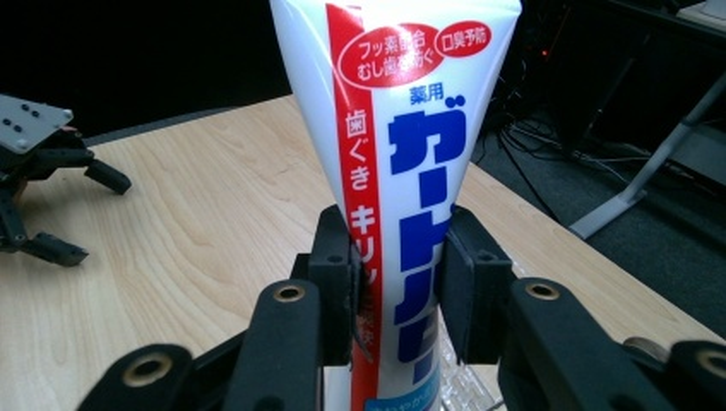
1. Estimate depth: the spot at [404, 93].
Depth: 0.07 m.
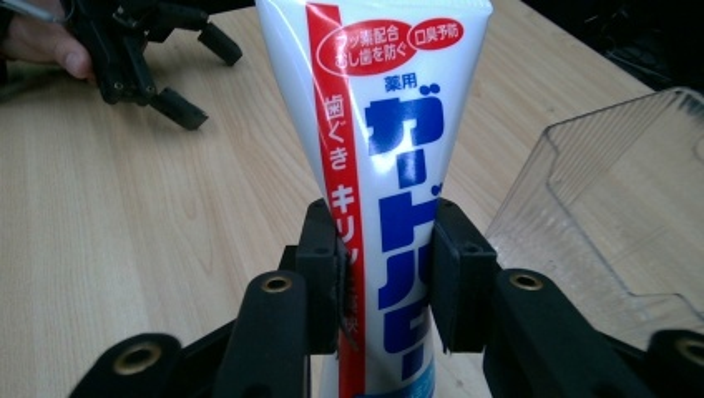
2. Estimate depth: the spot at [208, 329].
Depth: 0.22 m.
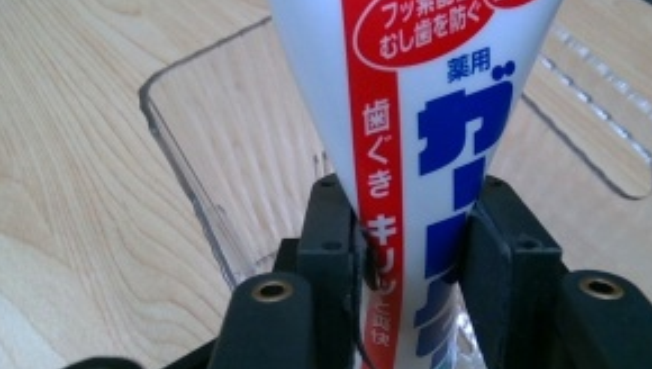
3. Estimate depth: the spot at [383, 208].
Depth: 0.08 m.
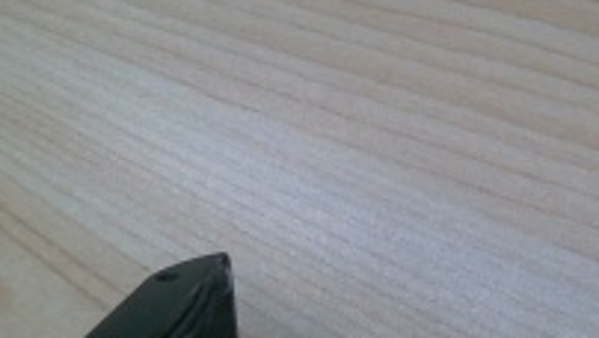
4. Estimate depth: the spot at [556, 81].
Depth: 0.14 m.
